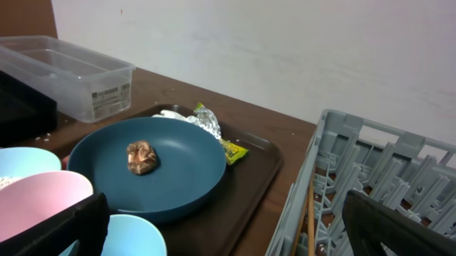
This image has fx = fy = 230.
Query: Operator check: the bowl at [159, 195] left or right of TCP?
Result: In the photo, the bowl at [159, 195] is found to the left of the gripper.
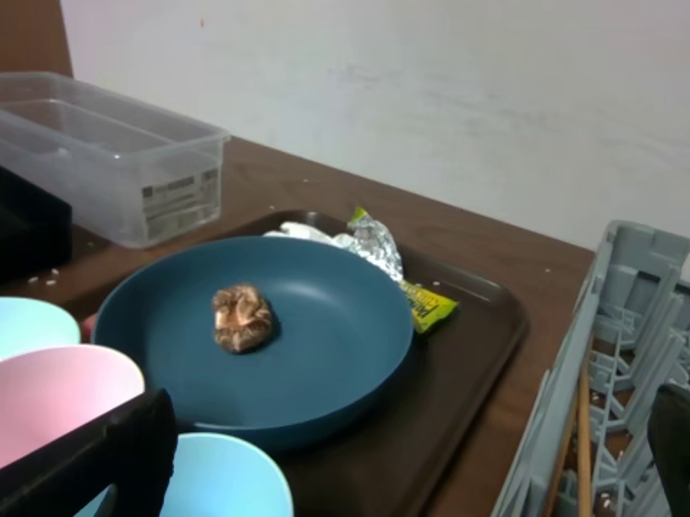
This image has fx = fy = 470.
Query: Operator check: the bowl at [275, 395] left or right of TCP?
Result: In the photo, the bowl at [275, 395] is found to the left of the gripper.
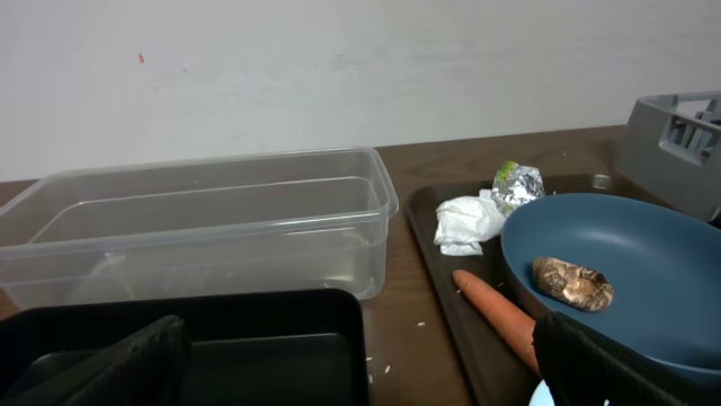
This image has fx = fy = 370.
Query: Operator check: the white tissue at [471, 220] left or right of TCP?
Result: In the photo, the white tissue at [471, 220] is found to the right of the gripper.
